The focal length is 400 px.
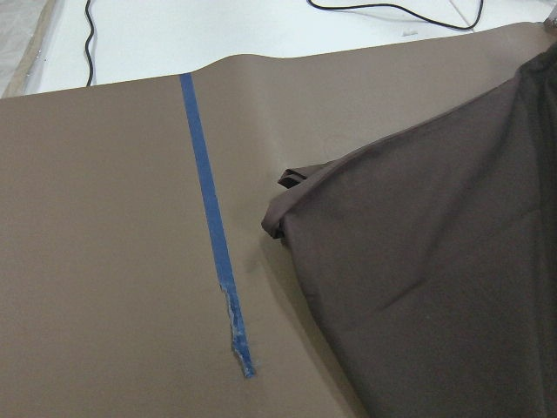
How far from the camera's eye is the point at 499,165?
1.044 feet

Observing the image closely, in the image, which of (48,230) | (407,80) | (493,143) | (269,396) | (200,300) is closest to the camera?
(269,396)

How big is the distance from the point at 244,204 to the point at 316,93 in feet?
0.41

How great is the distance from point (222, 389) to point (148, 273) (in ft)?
0.28

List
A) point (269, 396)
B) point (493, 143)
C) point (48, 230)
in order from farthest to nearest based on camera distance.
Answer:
point (493, 143), point (48, 230), point (269, 396)

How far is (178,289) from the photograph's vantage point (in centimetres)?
25.9

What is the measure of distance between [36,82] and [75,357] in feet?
1.26

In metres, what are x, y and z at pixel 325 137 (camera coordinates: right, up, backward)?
(0.038, 0.060, -0.327)

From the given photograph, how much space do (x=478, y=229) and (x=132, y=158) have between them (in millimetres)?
260

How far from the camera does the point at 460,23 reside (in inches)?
22.86

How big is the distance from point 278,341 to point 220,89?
216 mm

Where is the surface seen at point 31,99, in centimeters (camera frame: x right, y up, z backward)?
(-20.5, 9.3, -33.5)

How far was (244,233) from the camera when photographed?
281mm

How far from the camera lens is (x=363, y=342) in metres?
0.25

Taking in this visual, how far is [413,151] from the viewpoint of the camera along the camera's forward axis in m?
0.32

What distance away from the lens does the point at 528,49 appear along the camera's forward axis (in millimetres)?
390

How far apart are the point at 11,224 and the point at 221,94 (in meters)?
0.19

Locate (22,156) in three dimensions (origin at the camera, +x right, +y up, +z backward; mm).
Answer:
(-195, 42, -306)

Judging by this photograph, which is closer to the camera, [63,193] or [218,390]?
[218,390]

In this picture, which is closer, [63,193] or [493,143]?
[63,193]

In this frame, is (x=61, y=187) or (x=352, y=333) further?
(x=61, y=187)

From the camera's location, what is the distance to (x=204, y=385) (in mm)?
231

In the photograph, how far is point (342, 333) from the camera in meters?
0.25
